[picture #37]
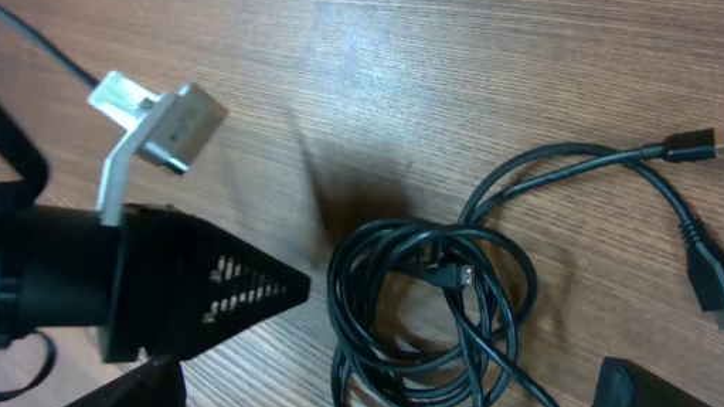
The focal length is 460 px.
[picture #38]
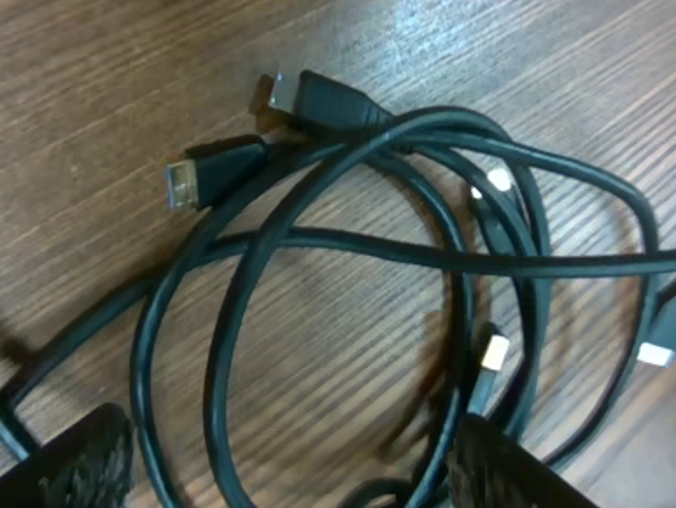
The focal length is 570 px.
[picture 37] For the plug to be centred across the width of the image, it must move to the left.
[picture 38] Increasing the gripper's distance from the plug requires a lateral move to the right.
